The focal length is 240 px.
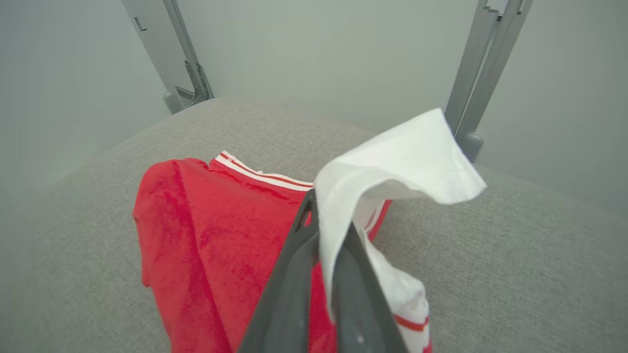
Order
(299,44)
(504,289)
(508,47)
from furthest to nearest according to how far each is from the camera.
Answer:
(299,44) > (508,47) > (504,289)

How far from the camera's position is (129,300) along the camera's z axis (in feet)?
0.63

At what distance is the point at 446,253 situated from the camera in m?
0.20

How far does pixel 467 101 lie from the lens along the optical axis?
0.50 m

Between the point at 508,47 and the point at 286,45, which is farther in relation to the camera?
the point at 286,45

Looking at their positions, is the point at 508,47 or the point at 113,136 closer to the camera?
the point at 508,47

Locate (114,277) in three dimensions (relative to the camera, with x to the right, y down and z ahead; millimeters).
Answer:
(-178, 90, 209)

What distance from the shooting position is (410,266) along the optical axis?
0.19 m

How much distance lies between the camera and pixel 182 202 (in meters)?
0.21

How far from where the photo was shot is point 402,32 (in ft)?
1.61

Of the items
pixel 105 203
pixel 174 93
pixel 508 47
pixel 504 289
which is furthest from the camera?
pixel 174 93

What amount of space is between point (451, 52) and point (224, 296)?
54.7 centimetres

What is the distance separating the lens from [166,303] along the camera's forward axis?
0.15m

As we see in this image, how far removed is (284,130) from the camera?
358 millimetres

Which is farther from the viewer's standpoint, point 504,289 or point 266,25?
point 266,25

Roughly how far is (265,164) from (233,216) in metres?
0.11

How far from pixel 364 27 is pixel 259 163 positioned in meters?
0.43

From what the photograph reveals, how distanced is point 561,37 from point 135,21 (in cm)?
95.3

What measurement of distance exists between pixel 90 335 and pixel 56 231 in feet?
0.50

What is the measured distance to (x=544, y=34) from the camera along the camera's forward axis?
1.202ft

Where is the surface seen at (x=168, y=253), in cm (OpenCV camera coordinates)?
(-10.8, 5.8, 17.9)

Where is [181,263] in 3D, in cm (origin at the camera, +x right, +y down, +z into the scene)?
(-9.6, 6.3, 17.4)
